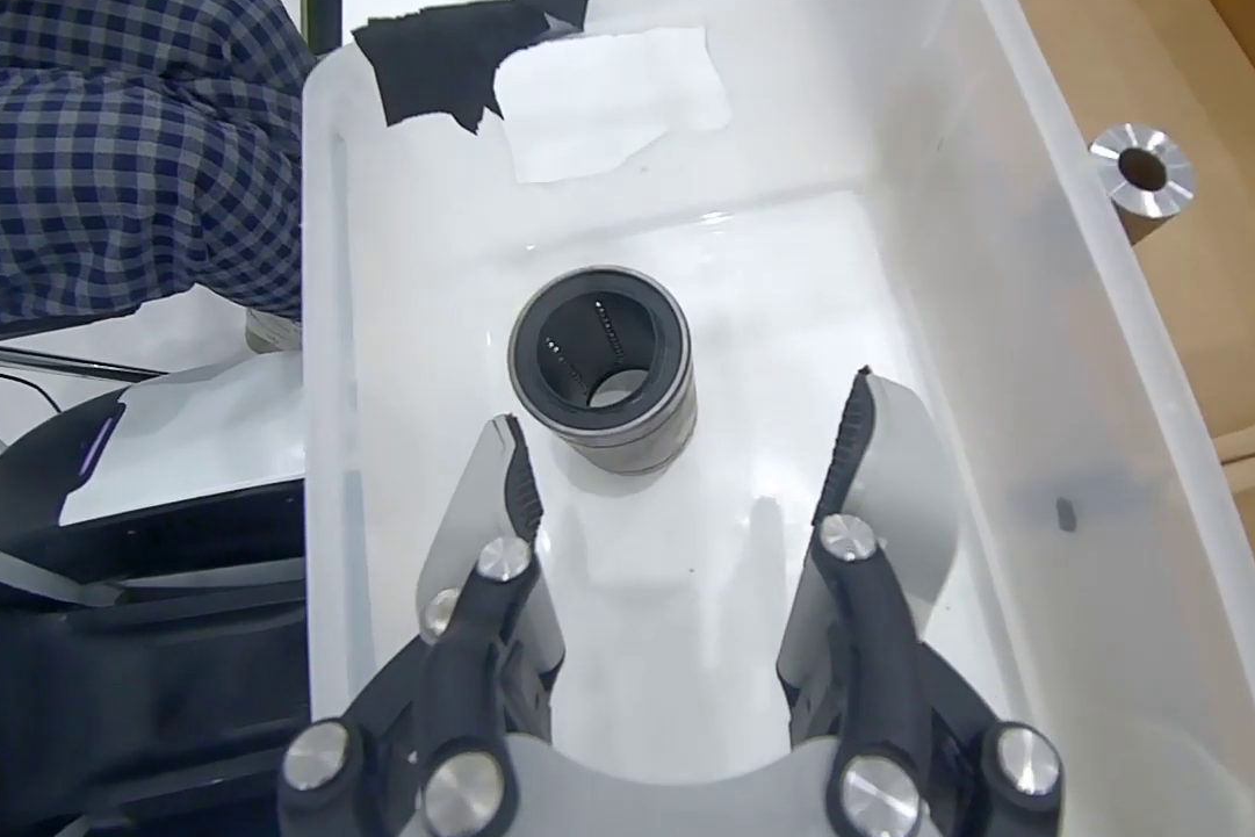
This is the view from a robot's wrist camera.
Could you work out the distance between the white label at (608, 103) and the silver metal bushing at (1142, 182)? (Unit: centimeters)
~18.9 centimeters

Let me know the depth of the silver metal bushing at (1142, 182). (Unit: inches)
7.3 inches, roughly.

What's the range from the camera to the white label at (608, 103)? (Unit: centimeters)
It's roughly 17.9 centimeters from the lens.

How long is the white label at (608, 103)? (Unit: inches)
Probably 2.8 inches.

